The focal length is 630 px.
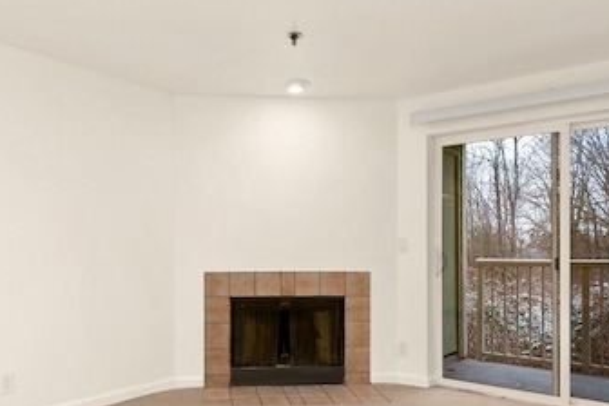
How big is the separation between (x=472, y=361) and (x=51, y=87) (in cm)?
382

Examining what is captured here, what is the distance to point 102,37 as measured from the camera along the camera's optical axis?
3482 millimetres

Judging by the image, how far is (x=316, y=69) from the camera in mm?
4153

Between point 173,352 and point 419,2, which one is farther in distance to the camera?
point 173,352

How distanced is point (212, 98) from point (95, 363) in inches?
84.8

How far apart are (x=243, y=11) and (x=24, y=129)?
1558 mm

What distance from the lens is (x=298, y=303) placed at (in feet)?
16.0

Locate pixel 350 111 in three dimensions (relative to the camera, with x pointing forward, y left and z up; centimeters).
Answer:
(500, -35, 71)

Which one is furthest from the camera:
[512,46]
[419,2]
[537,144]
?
[537,144]

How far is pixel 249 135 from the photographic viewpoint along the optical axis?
4863 millimetres

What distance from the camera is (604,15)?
3.33 meters

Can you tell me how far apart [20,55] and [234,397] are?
2.64 m

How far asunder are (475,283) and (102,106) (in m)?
3.11

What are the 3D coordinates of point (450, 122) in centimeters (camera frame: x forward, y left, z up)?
(479, -107, 59)

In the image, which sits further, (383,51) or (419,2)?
(383,51)

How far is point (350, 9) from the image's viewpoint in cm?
314

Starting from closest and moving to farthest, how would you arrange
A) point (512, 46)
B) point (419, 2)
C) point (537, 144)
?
point (419, 2)
point (512, 46)
point (537, 144)

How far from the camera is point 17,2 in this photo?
2.97 metres

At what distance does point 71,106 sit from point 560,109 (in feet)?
10.5

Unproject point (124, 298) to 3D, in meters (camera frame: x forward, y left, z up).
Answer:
(4.27, 1.27, -0.67)

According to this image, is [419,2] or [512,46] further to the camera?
[512,46]

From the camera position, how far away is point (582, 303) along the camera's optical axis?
484 centimetres

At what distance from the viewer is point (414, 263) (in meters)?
4.93
